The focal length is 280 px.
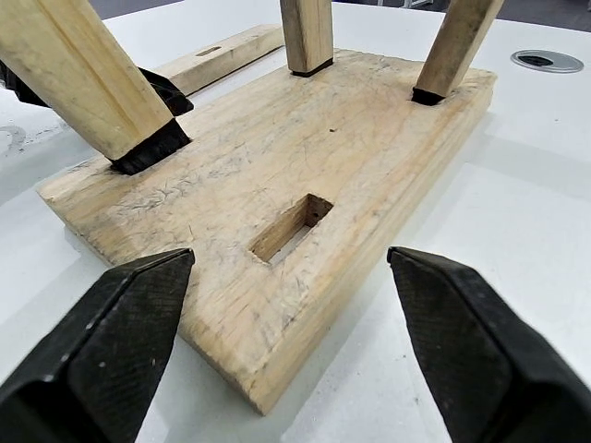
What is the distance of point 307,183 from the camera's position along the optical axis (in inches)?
4.94

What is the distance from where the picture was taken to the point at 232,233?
4.36 inches

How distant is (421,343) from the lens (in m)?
0.078

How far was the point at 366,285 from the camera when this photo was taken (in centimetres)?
12.0

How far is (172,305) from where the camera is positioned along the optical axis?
0.295 feet

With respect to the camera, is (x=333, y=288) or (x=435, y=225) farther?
(x=435, y=225)

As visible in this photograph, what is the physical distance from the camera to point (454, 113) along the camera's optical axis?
0.516ft

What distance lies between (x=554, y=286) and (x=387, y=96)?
0.133 metres

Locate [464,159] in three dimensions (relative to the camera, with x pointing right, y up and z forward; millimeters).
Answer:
(103, 48, 170)

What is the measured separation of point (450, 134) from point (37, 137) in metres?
0.326

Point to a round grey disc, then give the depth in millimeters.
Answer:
(547, 60), 255 millimeters

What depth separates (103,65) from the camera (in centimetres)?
12.7

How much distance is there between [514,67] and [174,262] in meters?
0.327

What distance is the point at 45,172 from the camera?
0.209m

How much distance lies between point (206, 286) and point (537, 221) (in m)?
0.154

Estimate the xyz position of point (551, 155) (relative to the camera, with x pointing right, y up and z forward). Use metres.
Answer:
(0.152, 0.049, 0.164)

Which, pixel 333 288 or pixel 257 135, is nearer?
pixel 333 288

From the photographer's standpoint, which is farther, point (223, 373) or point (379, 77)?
point (379, 77)
